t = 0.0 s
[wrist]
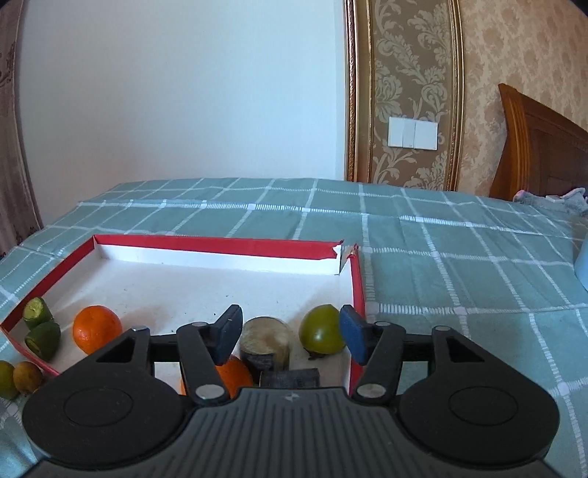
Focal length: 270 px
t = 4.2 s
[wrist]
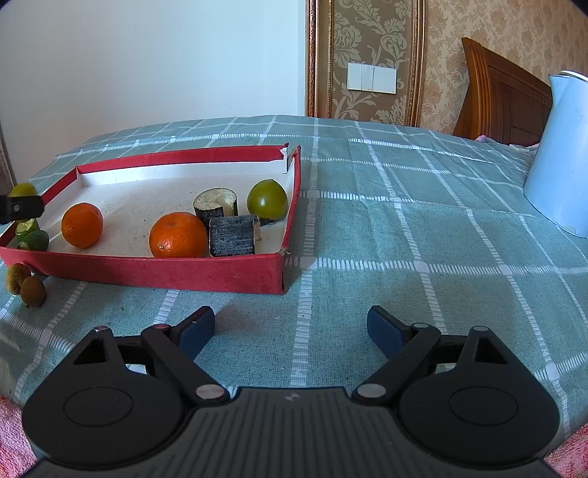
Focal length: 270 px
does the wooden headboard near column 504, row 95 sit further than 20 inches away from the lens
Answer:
Yes
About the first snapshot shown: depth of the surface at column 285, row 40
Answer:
Roughly 25.6 inches
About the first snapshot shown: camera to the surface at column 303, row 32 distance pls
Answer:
Roughly 25.2 inches
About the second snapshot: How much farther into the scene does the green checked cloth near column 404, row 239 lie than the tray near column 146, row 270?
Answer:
Roughly 2.4 inches
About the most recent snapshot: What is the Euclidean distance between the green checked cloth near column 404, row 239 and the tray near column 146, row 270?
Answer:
Roughly 8.1 inches
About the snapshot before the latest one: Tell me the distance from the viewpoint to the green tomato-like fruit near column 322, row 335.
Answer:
Roughly 7.0 inches
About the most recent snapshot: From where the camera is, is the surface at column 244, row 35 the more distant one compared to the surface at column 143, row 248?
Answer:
Yes
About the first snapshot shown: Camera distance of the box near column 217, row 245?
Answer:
Roughly 11.1 inches
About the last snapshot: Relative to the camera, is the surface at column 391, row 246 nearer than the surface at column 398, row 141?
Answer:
Yes
